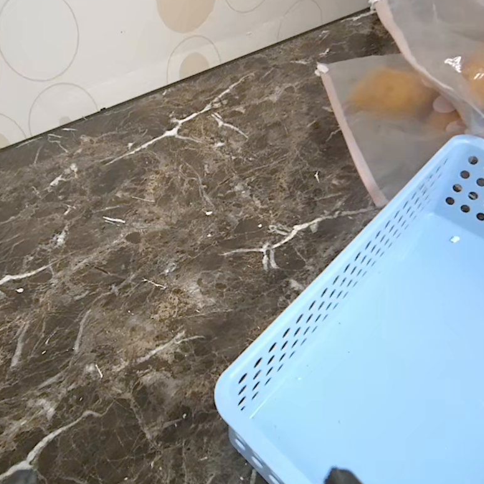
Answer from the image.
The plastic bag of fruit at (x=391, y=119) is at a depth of forty-seven centimetres.
